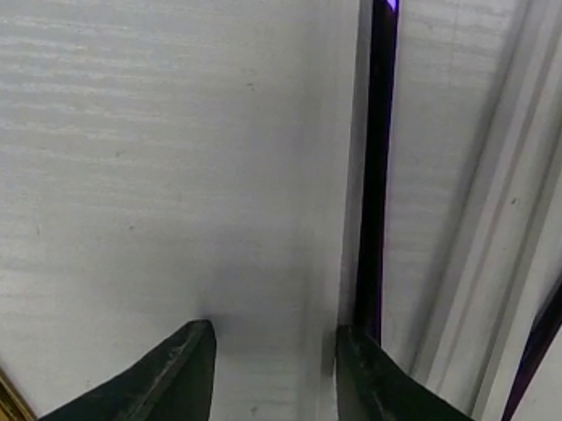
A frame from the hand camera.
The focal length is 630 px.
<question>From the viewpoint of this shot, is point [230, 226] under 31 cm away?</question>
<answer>Yes</answer>
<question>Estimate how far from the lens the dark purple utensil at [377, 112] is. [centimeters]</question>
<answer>13.3 cm</answer>
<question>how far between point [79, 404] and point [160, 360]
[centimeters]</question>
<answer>2.2 cm</answer>
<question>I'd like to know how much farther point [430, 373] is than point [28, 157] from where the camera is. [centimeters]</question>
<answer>2.2 cm</answer>
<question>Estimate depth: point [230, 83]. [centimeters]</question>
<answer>13.0 cm</answer>
